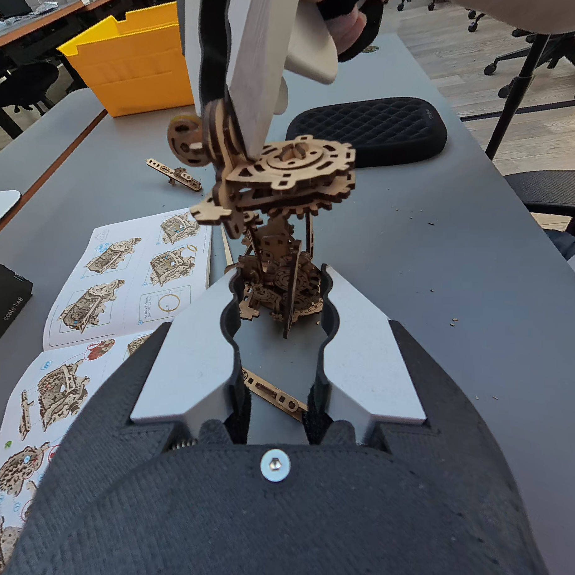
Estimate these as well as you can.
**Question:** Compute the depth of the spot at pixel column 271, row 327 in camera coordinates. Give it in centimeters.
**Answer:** That's 19.1 centimeters.

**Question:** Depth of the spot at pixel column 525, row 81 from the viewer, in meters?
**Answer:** 0.627 meters.

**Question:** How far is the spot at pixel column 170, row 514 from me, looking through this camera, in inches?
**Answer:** 1.7 inches from the camera.

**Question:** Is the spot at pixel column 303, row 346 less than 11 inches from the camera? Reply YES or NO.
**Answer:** YES

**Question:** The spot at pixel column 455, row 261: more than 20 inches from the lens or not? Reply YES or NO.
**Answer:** NO

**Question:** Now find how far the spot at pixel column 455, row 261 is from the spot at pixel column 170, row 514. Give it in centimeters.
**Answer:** It comes to 23.0 centimeters.

